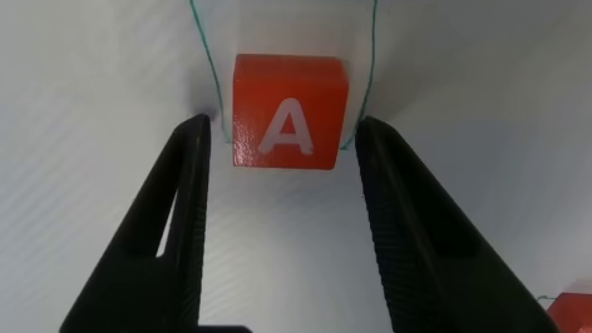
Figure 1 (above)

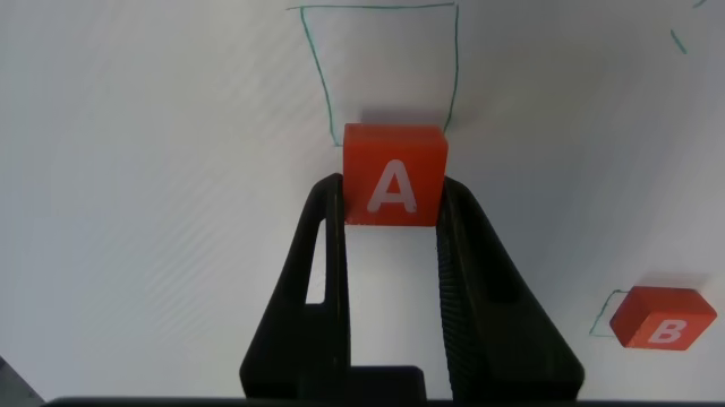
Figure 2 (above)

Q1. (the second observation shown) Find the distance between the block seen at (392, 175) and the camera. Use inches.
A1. 4.4 in

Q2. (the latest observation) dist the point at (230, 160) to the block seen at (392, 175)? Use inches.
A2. 2.7 in

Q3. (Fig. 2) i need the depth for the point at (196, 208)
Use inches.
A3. 6.3 in

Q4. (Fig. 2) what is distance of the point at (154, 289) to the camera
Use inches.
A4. 7.5 in

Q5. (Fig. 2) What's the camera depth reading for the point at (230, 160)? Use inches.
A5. 5.7 in

